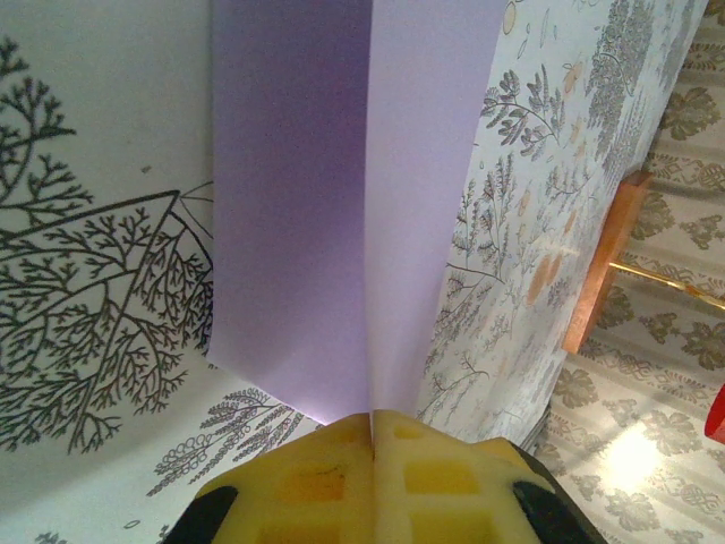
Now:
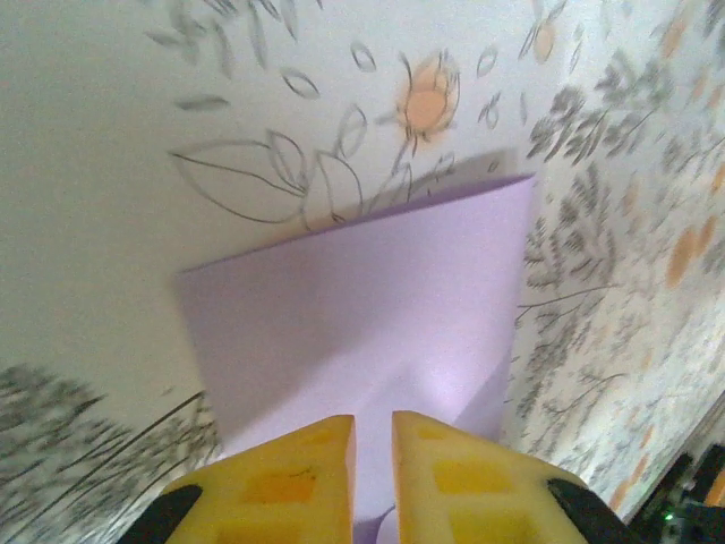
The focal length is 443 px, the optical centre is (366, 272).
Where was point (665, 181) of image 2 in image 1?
[544, 202]
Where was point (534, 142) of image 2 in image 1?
[485, 103]
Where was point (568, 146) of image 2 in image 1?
[502, 125]
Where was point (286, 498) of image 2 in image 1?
on the gripper
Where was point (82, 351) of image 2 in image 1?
[72, 55]
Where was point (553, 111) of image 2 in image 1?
[501, 85]
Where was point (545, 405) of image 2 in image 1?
[434, 376]
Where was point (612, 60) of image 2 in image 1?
[539, 69]
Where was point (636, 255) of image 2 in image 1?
[517, 259]
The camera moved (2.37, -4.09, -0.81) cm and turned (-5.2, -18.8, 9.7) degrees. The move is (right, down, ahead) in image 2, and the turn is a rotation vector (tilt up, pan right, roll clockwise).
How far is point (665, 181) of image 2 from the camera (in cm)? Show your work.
Same point in image 1: (544, 202)
Lens distortion: small
With the camera's turn undone = (544, 202) rotated by (5.2, 18.8, -9.7) degrees = (730, 89)
Shift in y = 89 - 181 = -92 px
Pixels from centre = 89 - 272 = -183 px
Depth = (focal length * move down - pixels from centre * move ahead) / shift = (443 * (-4.09) - (-183) * (-0.81)) / (-92) = (-1811.87 - 148.23) / (-92) = -1960.1 / (-92) = 21.3 cm
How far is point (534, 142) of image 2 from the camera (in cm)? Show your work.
Same point in image 1: (485, 103)
Lens distortion: small
With the camera's turn undone = (485, 103) rotated by (5.2, 18.8, -9.7) degrees = (630, -11)
Shift in y = -11 - 142 = -153 px
Pixels from centre = -11 - 272 = -283 px
Depth = (focal length * move down - pixels from centre * move ahead) / shift = (443 * (-4.09) - (-283) * (-0.81)) / (-153) = (-1811.87 - 229.23) / (-153) = -2041.1 / (-153) = 13.3 cm
